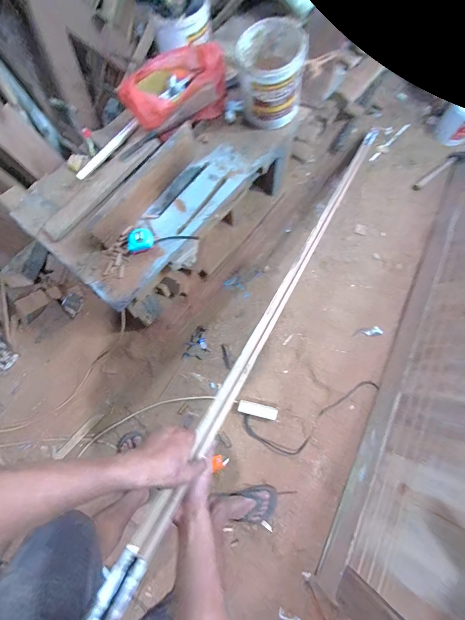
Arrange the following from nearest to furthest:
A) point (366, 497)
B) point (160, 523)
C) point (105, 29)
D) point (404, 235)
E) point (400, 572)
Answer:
point (160, 523) → point (400, 572) → point (366, 497) → point (105, 29) → point (404, 235)

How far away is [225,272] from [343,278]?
569mm

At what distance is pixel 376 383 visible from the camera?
127.1cm

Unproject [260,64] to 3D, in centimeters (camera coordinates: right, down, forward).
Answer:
(8.3, -74.3, 88.9)

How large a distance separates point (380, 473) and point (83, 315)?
1.372 meters

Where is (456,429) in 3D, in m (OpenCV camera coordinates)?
(0.725, 0.388, 0.953)

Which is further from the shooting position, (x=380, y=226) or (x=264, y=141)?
(x=380, y=226)

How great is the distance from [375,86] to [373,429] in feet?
6.047

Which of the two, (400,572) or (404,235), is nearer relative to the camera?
(400,572)

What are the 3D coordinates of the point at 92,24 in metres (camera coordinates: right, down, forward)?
(-0.553, -1.131, 1.165)

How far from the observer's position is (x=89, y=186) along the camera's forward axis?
2.990 feet

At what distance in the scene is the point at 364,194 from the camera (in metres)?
1.543

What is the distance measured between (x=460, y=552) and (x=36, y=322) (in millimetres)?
1686

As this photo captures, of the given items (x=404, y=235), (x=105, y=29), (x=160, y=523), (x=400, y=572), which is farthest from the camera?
(x=404, y=235)

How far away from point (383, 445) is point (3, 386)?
5.196 feet

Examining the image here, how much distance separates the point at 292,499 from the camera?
115.8cm

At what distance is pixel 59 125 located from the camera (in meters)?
1.333

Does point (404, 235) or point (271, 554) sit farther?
point (404, 235)

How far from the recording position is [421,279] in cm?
137.6

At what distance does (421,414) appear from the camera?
41.79 inches

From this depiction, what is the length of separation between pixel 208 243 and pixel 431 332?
3.251 ft

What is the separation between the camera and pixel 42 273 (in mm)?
1317

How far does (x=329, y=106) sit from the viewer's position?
1.327 metres
